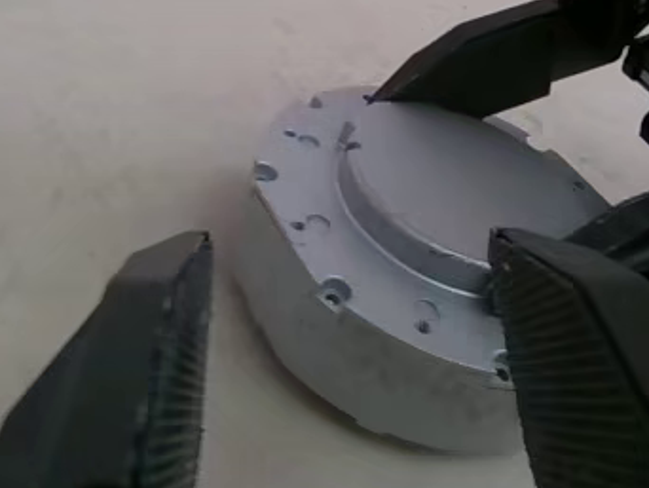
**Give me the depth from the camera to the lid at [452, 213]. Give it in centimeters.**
Approx. 15.4 centimeters.

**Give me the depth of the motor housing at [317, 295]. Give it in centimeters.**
Approx. 14.1 centimeters.

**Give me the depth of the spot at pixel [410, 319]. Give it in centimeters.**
Approx. 14.0 centimeters.

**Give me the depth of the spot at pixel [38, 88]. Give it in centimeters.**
Approx. 20.7 centimeters.

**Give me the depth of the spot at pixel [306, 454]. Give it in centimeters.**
Approx. 14.7 centimeters.

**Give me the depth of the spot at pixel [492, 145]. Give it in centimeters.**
Approx. 17.8 centimeters.

